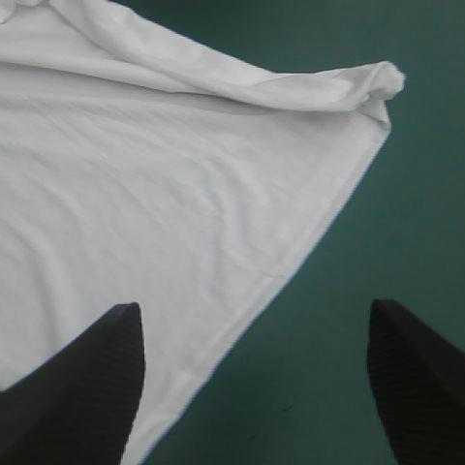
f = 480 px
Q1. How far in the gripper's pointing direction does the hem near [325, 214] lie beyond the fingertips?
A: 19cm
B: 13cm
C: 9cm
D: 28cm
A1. D: 28cm

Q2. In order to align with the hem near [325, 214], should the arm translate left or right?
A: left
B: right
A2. B: right

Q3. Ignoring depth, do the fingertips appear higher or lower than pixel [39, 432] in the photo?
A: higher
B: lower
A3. A: higher

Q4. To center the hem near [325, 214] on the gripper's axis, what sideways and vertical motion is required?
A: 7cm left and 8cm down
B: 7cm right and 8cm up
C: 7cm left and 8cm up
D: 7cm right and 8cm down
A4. D: 7cm right and 8cm down

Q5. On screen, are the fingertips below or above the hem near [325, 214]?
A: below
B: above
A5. A: below

